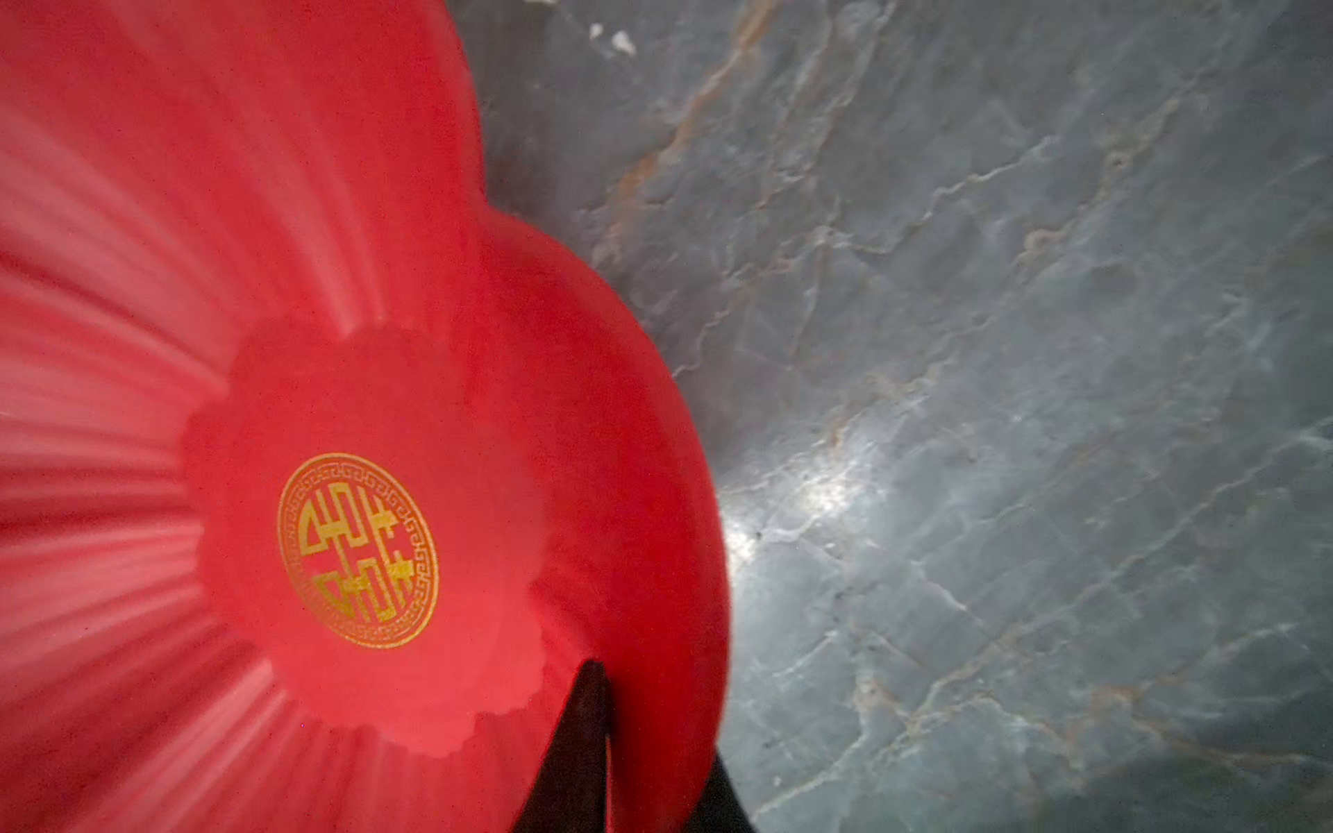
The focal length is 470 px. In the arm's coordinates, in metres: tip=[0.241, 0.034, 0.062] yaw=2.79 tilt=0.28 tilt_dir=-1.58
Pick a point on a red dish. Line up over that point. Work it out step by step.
Red dish: pixel (359, 360)
Spot straight below the gripper: (633, 682)
Gap right in the image: about -0.086 m
Gap up in the image: about 0.056 m
Image right, in the arm's axes = (cos(yaw), sin(yaw)) = (cos(2.79), sin(2.79)) = (-0.939, 0.344)
Image up, in the arm's axes = (-sin(yaw), cos(yaw)) = (-0.344, -0.939)
Move = gap right * image right + gap up * image up = -0.086 * (-0.939, 0.344) + 0.056 * (-0.344, -0.939) = (0.061, -0.082) m
Goal = tip + move = (0.241, 0.034) + (0.061, -0.082) = (0.302, -0.048) m
Length of the move = sqrt(0.061^2 + (-0.082)^2) = 0.102 m
Lined up before moving (within 0.02 m)? 0.102 >= 0.02, so no
